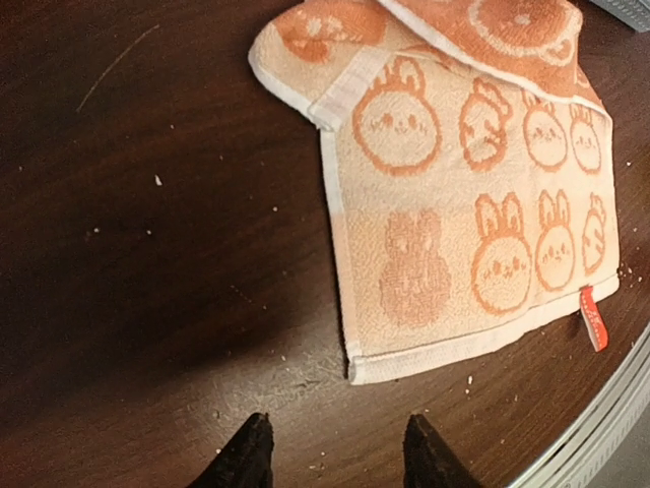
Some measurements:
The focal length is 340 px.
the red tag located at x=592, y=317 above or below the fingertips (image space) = above
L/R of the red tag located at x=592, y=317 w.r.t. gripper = right
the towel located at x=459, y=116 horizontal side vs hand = right
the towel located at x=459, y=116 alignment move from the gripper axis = right by 6.7 cm, then up by 8.6 cm
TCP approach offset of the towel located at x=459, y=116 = 12.4 cm
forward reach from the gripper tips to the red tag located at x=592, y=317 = 10.4 cm
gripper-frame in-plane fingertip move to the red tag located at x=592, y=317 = right by 19.1 cm, then down by 4.0 cm
